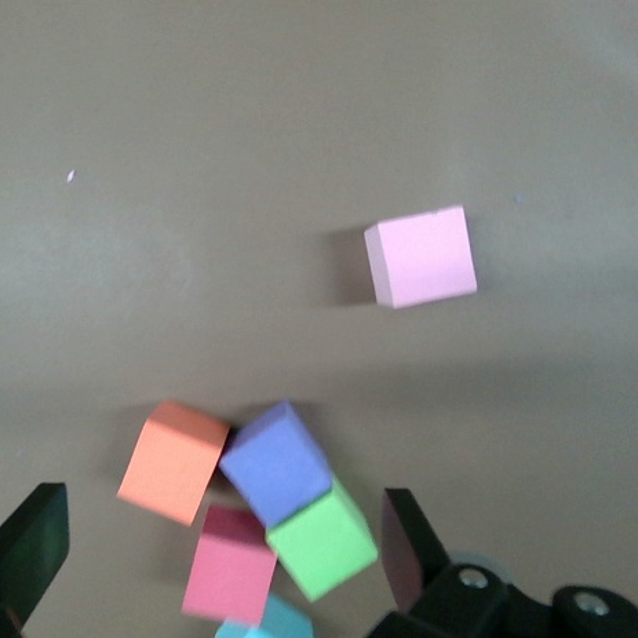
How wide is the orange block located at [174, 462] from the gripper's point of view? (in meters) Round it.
0.06 m
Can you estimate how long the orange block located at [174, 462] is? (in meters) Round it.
0.08 m
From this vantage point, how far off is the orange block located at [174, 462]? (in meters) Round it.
0.39 m
